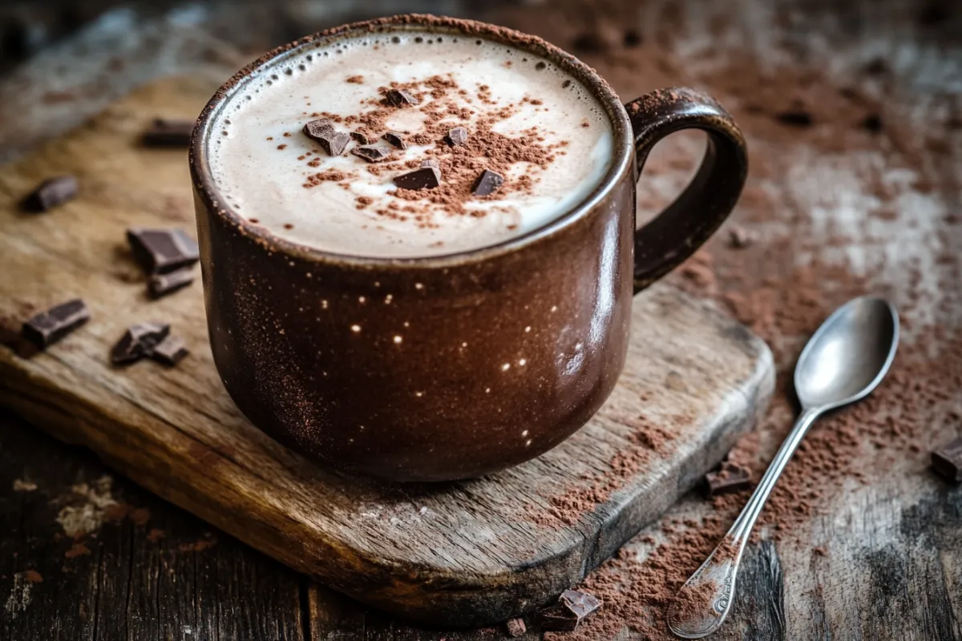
Which of the spoon bowl at <847, 353> and the hot chocolate is at the front, depth-wise?
Answer: The hot chocolate
Is it the case that the chocolate chunk at <163, 249> is closer to the camera than the ceramic mug at <456, 308>?
Answer: No
How far does the camera sit from the chocolate chunk on wooden board at <56, 323>?
Answer: ~37.9 cm
From the camera's point of view, which is nearer: the spot at pixel <50, 305> or the spot at pixel <454, 456>?
Answer: The spot at pixel <454, 456>
